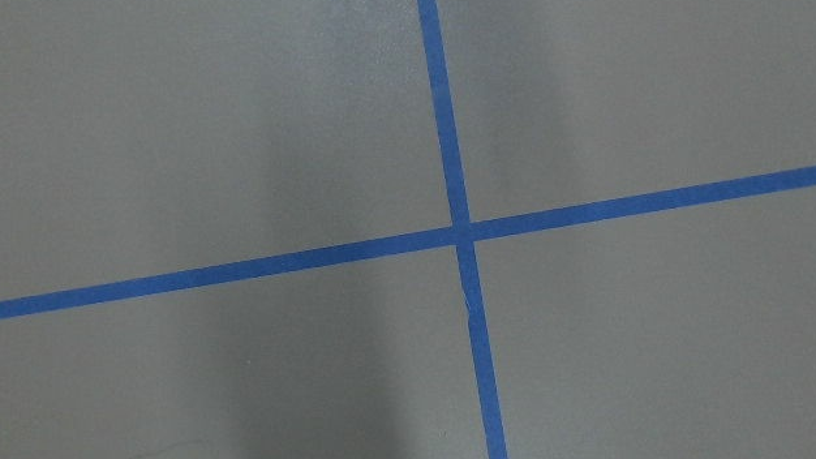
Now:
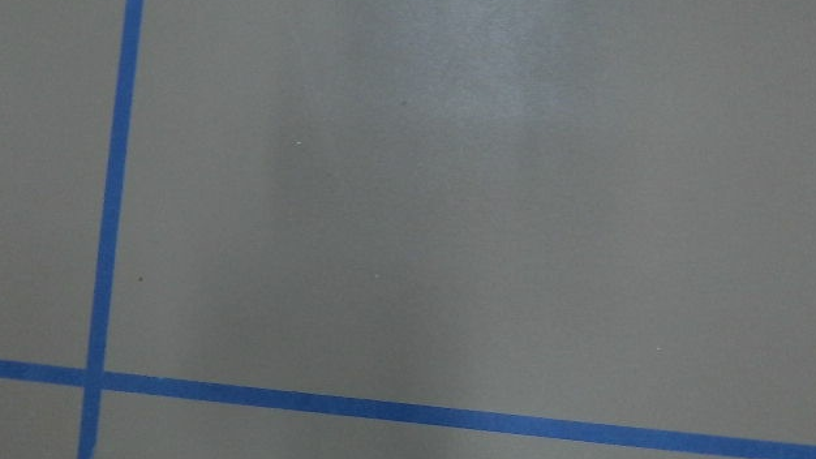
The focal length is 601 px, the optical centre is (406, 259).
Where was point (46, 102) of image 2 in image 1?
out of view
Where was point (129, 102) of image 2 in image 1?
out of view
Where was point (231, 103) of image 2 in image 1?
out of view
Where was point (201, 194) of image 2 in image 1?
out of view
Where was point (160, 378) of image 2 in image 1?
out of view
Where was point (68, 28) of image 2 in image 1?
out of view
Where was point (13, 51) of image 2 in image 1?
out of view
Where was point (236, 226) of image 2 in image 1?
out of view
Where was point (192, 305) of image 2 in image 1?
out of view
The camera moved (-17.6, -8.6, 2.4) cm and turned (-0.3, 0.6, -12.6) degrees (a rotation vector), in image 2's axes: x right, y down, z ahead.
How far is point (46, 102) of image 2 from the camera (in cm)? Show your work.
In image 1: out of view, so can't triangulate
Estimated depth ≈ 34.1 cm
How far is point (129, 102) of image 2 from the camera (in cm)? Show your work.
In image 1: out of view, so can't triangulate
Estimated depth ≈ 33.8 cm
